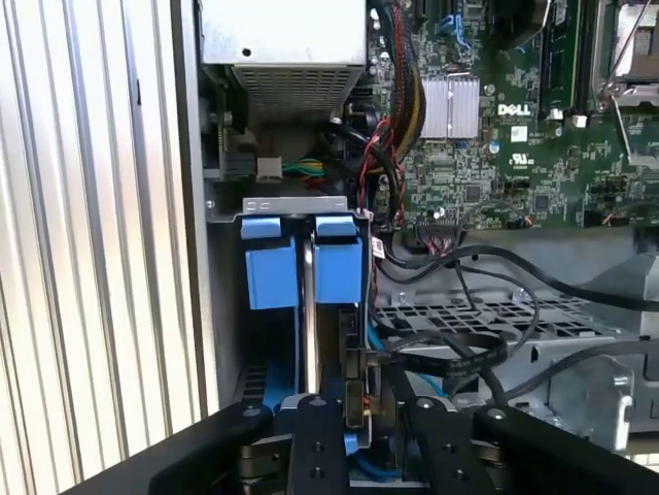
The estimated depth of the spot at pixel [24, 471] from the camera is 34.1 centimetres.
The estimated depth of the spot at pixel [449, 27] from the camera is 28.6 centimetres.
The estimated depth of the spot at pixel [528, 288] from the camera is 33.6 centimetres.
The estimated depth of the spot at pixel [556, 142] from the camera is 31.6 centimetres.
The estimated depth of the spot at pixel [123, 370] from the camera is 33.8 centimetres.
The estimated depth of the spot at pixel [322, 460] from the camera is 7.7 centimetres.
